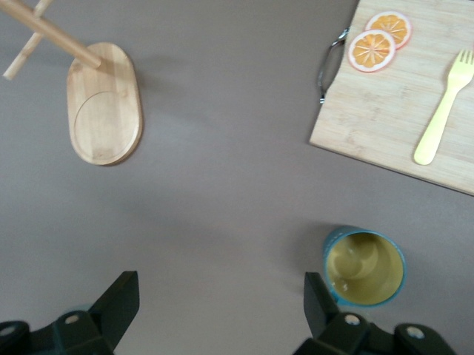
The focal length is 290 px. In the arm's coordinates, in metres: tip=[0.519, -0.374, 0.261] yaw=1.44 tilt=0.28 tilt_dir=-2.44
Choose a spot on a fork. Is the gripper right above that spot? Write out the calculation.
Fork: at (443, 106)
Going straight down, the gripper lands at: (270, 239)
Error right in the image ≈ 0.230 m
Error up in the image ≈ 0.173 m
Image right, in the arm's axes = (cos(yaw), sin(yaw)) = (cos(1.44), sin(1.44)) = (0.130, 0.991)
Image up, in the arm's axes = (-sin(yaw), cos(yaw)) = (-0.991, 0.130)
Move = error right × image right + error up × image up = 0.230 × (0.130, 0.991) + 0.173 × (-0.991, 0.130) = (-0.142, 0.250) m
New position = tip + move = (0.519, -0.374) + (-0.142, 0.250) = (0.377, -0.124) m
Distance to move = √((-0.142)² + 0.250²) = 0.288 m
Lined up (within 0.02 m)? 0.288 ≥ 0.02, so no
